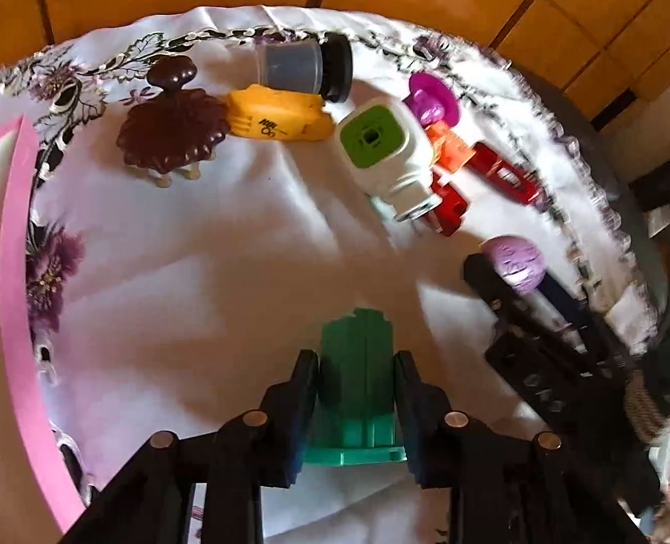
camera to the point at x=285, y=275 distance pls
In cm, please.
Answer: 15.5 cm
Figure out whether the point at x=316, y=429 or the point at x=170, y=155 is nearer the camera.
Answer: the point at x=316, y=429
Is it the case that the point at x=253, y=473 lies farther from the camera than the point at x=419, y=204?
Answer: no
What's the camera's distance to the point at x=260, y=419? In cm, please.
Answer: 7.7 cm
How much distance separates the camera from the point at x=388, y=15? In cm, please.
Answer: 37.1 cm
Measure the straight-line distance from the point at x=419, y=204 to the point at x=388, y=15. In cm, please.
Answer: 43.2 cm
